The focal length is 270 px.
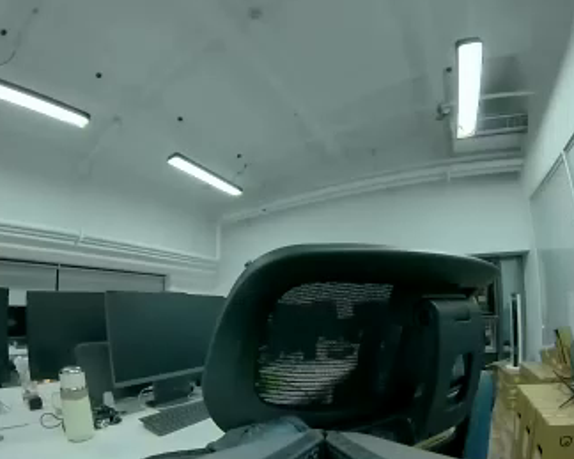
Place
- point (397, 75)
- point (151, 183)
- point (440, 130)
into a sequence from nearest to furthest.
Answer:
point (397, 75)
point (440, 130)
point (151, 183)

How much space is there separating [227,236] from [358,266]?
15.642 feet

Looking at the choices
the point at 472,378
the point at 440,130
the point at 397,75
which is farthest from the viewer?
the point at 440,130

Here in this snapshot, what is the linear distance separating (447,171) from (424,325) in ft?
10.842

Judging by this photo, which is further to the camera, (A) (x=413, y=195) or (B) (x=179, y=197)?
(B) (x=179, y=197)

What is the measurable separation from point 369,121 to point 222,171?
86.06 inches

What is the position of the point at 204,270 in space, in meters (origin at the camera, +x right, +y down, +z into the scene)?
(-1.461, 0.675, 4.650)

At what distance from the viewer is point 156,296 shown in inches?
35.35

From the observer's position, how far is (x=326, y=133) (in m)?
3.385

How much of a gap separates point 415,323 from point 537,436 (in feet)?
4.930

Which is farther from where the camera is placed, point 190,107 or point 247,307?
point 190,107

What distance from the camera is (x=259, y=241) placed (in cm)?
440.1

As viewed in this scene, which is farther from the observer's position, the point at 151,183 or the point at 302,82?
the point at 151,183

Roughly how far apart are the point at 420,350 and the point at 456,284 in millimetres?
63

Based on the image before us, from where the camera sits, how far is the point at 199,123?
3185 mm

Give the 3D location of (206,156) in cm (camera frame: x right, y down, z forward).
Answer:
(-110.6, -102.6, 378.1)

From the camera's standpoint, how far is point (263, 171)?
13.785ft

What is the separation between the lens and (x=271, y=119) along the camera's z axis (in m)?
3.193

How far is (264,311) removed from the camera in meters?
0.200

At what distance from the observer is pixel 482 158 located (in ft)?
8.759

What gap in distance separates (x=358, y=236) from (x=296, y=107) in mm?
1746

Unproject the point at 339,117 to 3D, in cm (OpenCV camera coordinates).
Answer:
(58.0, -132.3, 313.6)

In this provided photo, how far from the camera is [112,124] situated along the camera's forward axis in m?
2.909
